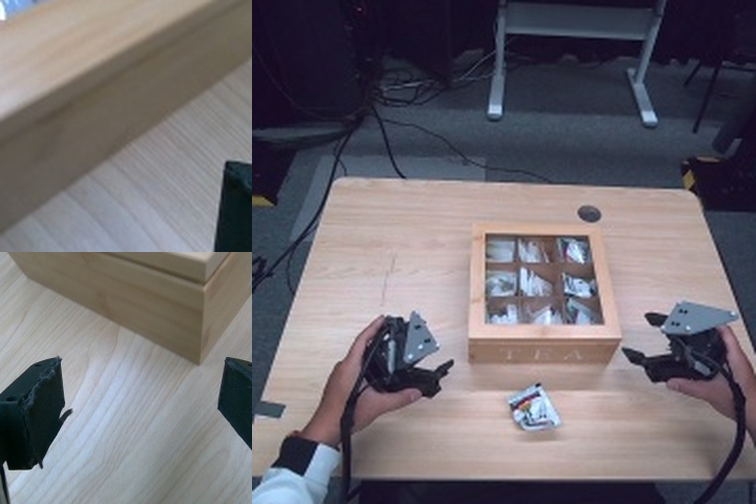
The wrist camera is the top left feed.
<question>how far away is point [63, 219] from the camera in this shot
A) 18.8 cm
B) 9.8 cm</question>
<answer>A</answer>
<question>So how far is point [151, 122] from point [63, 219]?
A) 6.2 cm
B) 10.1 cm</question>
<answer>A</answer>
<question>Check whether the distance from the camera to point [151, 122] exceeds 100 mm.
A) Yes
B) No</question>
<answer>A</answer>
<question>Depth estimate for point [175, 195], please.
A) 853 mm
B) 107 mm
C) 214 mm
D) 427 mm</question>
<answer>C</answer>
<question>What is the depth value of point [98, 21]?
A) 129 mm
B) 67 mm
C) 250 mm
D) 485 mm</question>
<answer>A</answer>
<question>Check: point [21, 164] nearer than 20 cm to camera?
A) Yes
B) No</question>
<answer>A</answer>
